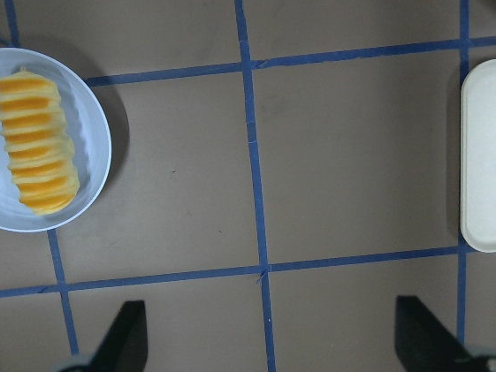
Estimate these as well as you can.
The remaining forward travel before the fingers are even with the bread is 26.7 cm.
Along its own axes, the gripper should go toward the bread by 21.6 cm left and 4.0 cm up.
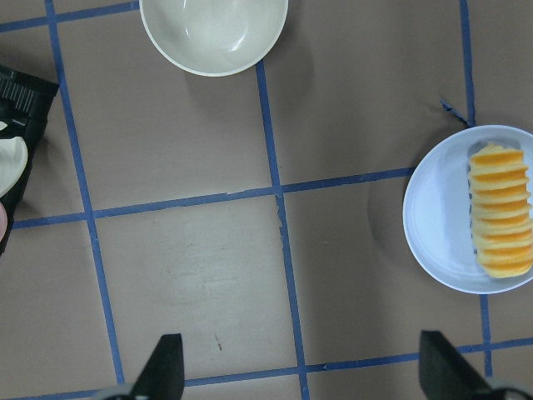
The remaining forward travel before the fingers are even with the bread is 27.6 cm.
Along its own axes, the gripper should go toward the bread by 24.8 cm right and 0.1 cm up.
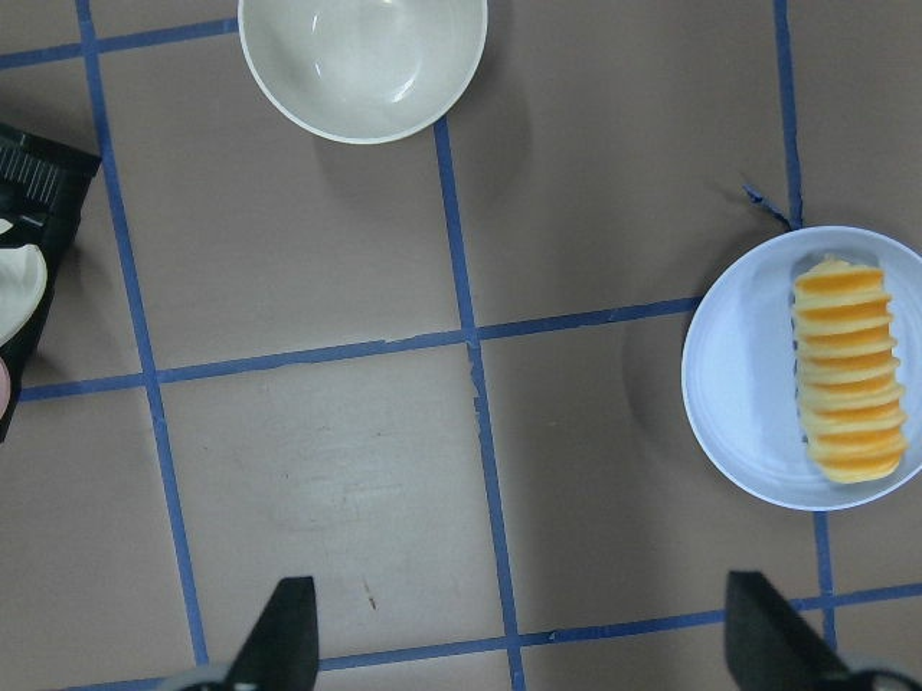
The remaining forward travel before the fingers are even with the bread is 28.7 cm.
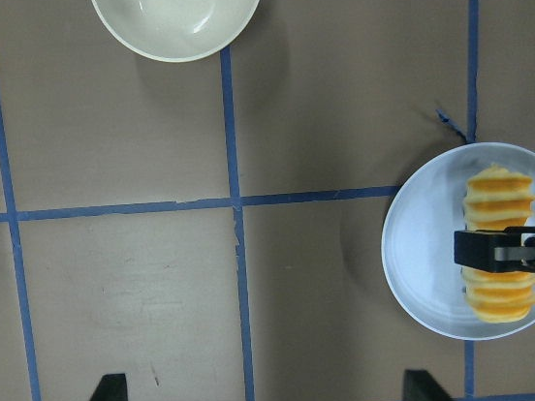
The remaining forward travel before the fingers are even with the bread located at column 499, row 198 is 26.9 cm.
